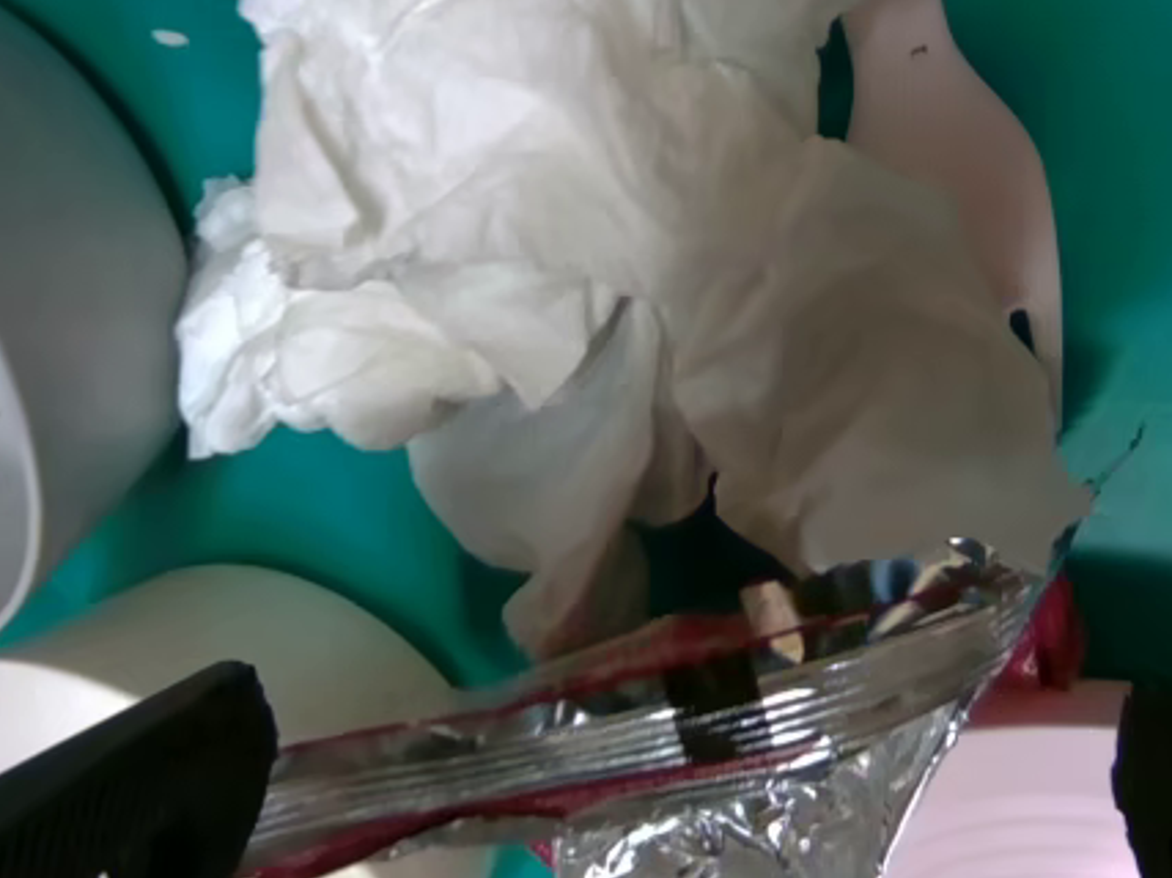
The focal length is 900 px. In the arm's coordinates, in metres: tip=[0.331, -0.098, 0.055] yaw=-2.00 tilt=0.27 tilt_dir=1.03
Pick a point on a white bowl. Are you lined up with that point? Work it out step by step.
White bowl: at (1, 270)
Going straight down, the gripper lands at: (688, 711)
Offset right in the image ≈ -0.095 m
Offset up in the image ≈ 0.038 m
Image right, in the arm's axes = (cos(yaw), sin(yaw)) = (cos(-2.00), sin(-2.00)) = (-0.416, -0.909)
Image up, in the arm's axes = (-sin(yaw), cos(yaw)) = (0.909, -0.416)
Move = offset right × image right + offset up × image up = -0.095 × (-0.416, -0.909) + 0.038 × (0.909, -0.416) = (0.074, 0.071) m
New position = tip + move = (0.331, -0.098) + (0.074, 0.071) = (0.405, -0.027) m
Distance to move = √(0.074² + 0.071²) = 0.103 m
Lined up (within 0.02 m)? 0.103 ≥ 0.02, so no
